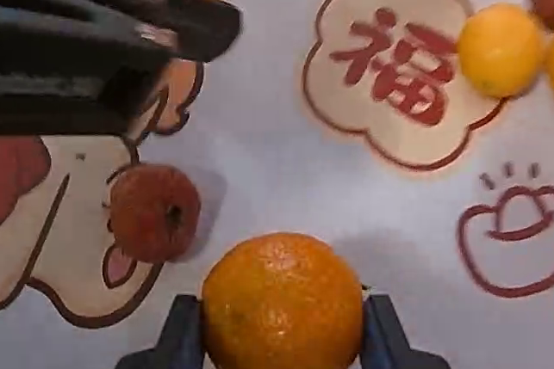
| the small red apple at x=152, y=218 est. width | 3 centimetres |
